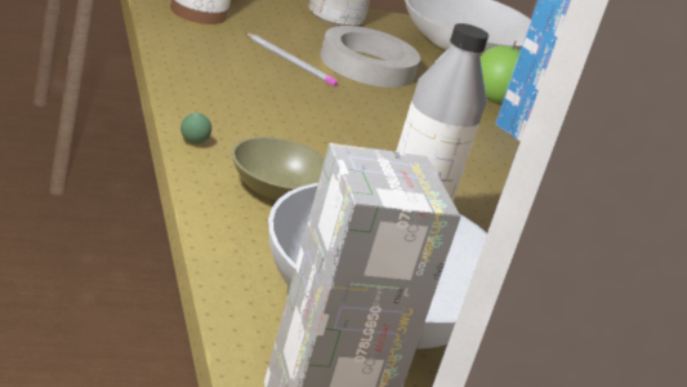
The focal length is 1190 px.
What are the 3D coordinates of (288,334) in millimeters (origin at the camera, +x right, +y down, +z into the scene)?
(-35, 90, 754)

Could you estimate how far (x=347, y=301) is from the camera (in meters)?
0.686

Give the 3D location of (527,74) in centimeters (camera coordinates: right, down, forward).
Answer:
(19.5, -12.6, 125.6)

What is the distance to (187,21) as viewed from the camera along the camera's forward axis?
133.9 centimetres

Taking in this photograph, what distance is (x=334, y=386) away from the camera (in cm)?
71.7

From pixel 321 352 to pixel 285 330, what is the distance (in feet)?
0.211

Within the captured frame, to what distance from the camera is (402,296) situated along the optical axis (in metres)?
0.693

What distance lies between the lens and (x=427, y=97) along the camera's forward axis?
983 millimetres

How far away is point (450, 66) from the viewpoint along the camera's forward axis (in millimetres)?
976

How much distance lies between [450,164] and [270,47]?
0.386 meters

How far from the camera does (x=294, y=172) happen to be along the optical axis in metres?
1.065

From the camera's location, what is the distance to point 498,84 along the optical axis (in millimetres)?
1324

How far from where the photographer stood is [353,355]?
70.8 centimetres

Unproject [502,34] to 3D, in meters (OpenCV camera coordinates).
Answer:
(0.204, -0.205, 1.534)
